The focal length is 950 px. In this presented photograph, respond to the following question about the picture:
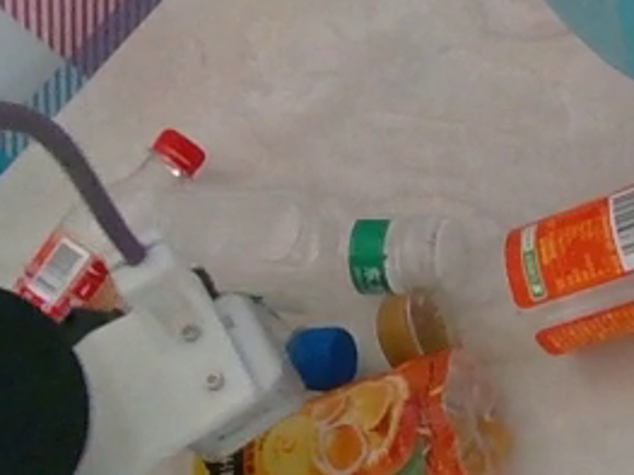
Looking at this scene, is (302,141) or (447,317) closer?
(447,317)

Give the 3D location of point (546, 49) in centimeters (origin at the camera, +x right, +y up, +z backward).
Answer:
(12.5, 10.3, -50.3)

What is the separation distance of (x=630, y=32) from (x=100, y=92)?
573 mm

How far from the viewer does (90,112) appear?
2.288 feet

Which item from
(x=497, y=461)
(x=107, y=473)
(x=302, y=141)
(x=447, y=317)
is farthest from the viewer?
(x=302, y=141)

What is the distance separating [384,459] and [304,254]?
0.12m

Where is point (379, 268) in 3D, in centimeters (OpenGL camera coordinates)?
(3.1, -1.5, -45.2)

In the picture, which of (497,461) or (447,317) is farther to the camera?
(447,317)

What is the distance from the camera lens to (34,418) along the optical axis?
0.790ft

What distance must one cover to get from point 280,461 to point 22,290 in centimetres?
20.9

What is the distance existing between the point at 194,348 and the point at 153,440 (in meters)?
0.03

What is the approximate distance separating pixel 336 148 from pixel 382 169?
0.127 feet

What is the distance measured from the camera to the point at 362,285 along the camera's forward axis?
0.46 meters

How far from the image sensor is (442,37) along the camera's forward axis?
1.799 ft

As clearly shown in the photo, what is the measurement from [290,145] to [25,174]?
0.23 metres

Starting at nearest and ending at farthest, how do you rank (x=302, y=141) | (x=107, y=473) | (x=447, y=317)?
1. (x=107, y=473)
2. (x=447, y=317)
3. (x=302, y=141)

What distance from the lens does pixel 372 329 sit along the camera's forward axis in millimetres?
484

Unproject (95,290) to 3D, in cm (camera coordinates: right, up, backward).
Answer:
(-11.8, -2.8, -53.7)

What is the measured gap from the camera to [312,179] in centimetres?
55.3

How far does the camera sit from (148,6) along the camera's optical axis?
78.6cm

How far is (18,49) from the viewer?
74.7cm

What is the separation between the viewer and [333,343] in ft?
1.46
